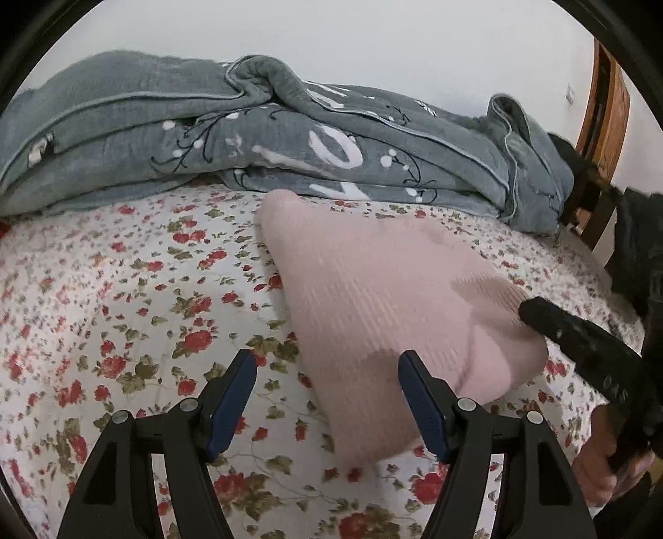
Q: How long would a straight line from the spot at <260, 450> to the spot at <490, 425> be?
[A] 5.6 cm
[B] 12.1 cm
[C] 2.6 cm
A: B
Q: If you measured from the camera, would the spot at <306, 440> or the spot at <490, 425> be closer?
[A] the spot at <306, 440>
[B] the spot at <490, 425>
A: B
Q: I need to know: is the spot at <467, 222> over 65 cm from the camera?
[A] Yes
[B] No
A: B
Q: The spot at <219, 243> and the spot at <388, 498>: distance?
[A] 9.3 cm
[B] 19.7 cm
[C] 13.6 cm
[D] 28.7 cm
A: D
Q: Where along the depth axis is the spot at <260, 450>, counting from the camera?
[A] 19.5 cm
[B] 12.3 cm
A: B
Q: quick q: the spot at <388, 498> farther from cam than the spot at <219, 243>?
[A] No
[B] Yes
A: A
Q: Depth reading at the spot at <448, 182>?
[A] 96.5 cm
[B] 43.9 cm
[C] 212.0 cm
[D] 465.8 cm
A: B
